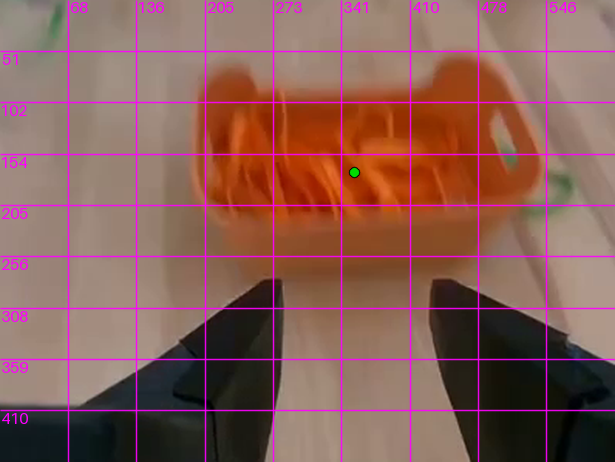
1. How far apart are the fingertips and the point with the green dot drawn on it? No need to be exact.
14 cm
